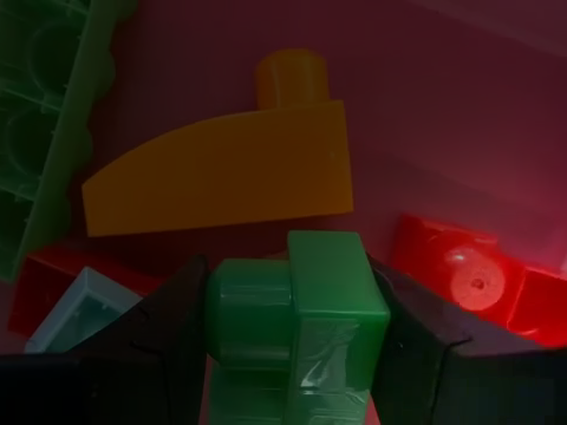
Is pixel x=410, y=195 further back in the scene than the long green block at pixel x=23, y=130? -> yes
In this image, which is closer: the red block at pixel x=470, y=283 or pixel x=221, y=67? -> the red block at pixel x=470, y=283
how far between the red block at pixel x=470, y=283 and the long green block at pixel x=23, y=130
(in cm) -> 17.0 cm
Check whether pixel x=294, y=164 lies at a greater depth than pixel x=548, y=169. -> no
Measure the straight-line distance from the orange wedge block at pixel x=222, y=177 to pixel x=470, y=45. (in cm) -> 11.7 cm
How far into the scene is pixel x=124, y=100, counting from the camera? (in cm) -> 15.9 cm
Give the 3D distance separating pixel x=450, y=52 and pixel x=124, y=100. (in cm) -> 13.7 cm
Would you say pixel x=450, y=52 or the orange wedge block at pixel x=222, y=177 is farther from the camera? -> pixel x=450, y=52
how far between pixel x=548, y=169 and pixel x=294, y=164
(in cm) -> 11.5 cm
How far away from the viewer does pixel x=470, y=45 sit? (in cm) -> 16.2 cm
